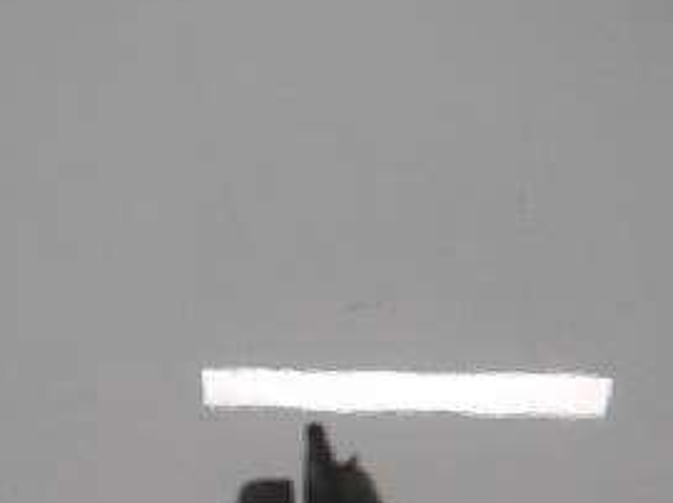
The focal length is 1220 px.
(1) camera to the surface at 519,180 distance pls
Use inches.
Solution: Looks like 13.8 inches.
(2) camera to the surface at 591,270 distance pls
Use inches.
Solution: Looks like 13.6 inches.
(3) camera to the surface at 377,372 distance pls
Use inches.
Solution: Looks like 13.3 inches.
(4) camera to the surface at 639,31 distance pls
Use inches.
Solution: Looks like 14.2 inches.
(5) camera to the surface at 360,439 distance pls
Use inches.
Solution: Looks like 13.2 inches.
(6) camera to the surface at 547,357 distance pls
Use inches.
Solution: Looks like 13.3 inches.
